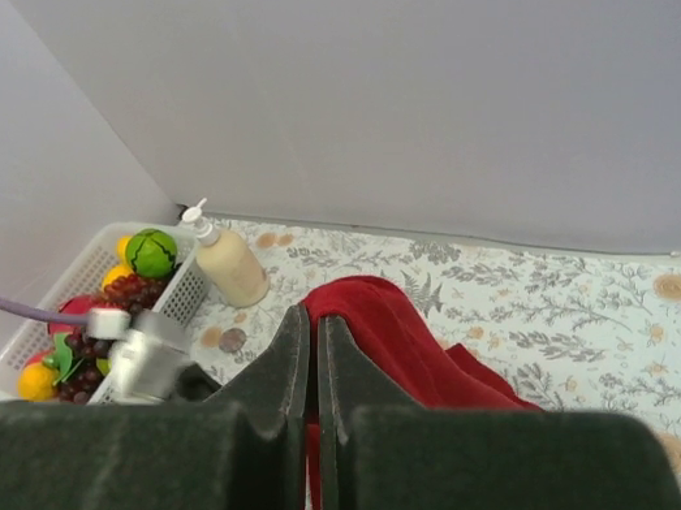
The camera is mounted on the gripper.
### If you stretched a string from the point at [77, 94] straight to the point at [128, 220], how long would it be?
25.2 centimeters.

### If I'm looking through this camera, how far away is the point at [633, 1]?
45.7 centimeters.

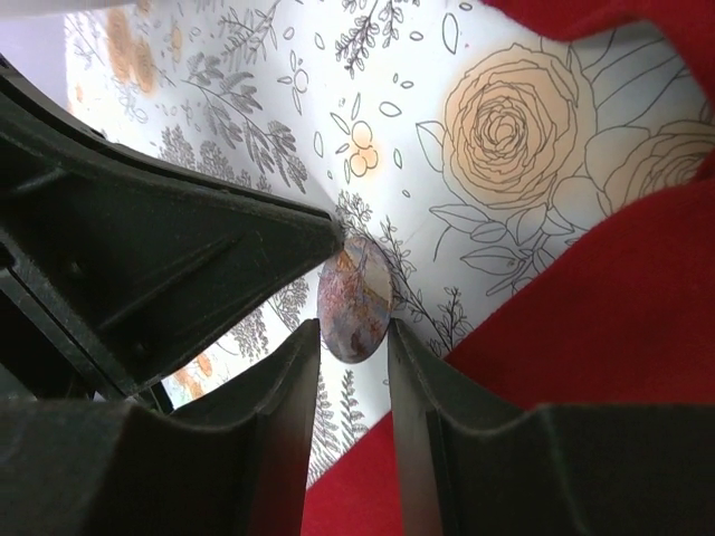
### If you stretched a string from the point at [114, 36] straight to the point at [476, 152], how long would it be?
28.0 centimeters.

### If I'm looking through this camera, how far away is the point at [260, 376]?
9.3 centimeters.

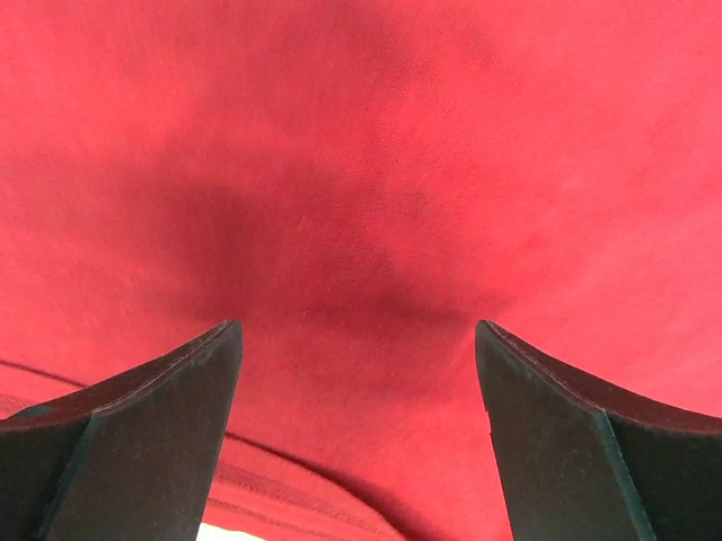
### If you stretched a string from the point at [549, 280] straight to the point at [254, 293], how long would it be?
10.4 centimeters.

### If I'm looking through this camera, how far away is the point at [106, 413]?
7.3 centimeters.

